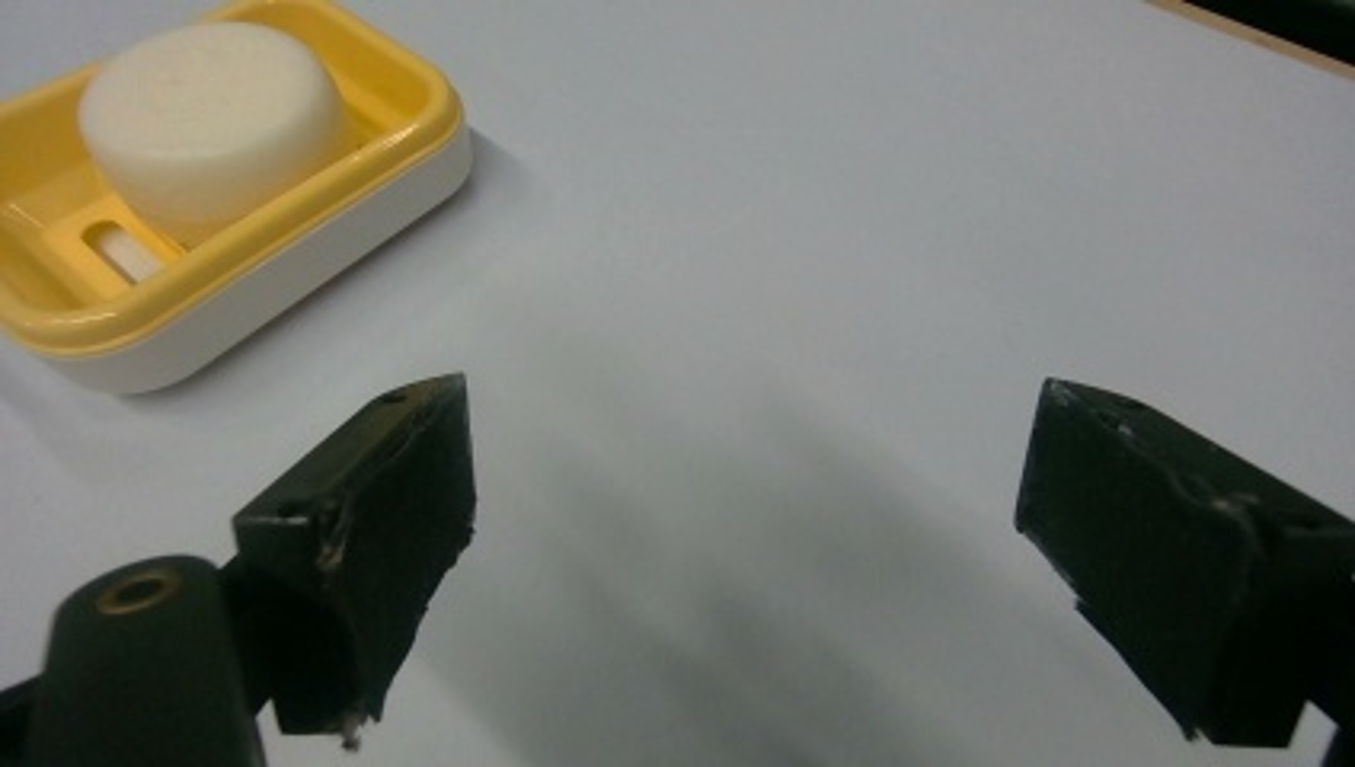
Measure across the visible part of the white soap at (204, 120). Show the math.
Physical span: about 6.3 cm
Opposite edges: (109, 178), (314, 55)
Span in the image = sqrt((314 - 109)^2 + (178 - 55)^2) = 239 px
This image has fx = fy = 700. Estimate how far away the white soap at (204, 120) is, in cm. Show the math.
Depth = focal length * physical span / span in the image = 700 * 6.3 / 239 = 18.5 cm
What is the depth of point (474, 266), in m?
0.224
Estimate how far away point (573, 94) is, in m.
0.272
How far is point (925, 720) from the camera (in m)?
0.164
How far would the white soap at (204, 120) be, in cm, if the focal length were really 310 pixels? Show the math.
Depth = focal length * physical span / span in the image = 310 * 6.3 / 239 = 8.2 cm
